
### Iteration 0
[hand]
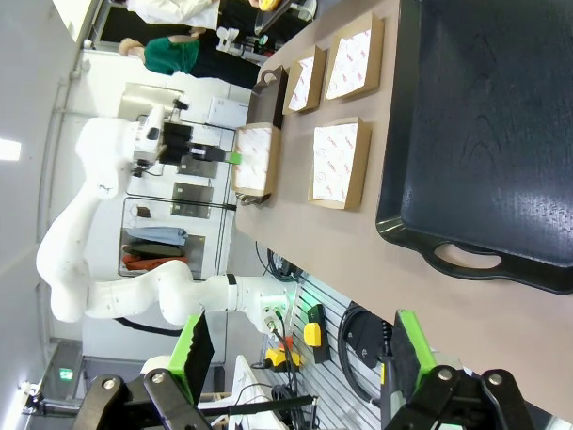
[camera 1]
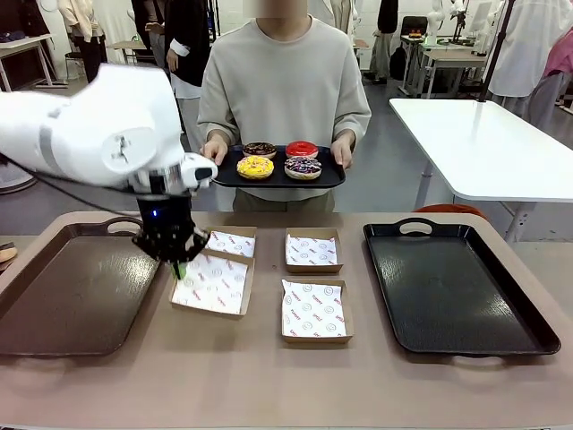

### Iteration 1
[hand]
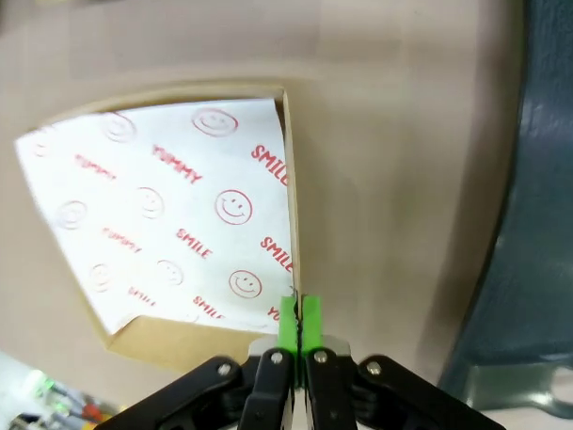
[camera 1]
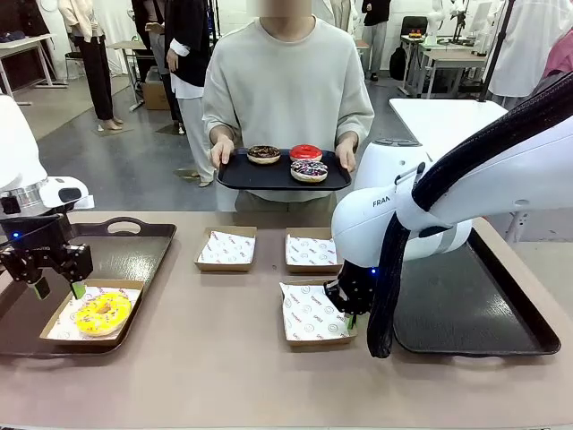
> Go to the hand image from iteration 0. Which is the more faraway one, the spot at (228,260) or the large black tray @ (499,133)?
The spot at (228,260)
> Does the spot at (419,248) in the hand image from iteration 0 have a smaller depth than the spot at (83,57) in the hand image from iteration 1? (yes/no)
No
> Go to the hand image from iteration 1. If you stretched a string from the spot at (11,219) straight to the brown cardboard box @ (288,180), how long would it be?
0.21 m
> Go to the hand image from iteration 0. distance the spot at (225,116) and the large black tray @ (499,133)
3.89 m
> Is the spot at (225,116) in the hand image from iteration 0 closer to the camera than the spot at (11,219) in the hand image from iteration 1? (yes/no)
No
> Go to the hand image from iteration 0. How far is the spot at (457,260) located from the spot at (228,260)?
4.06 m
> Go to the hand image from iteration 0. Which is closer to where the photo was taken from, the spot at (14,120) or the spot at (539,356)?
The spot at (539,356)
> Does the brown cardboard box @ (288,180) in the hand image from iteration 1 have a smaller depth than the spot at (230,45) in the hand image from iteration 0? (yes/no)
Yes
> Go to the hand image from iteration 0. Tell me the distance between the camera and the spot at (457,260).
0.33 m
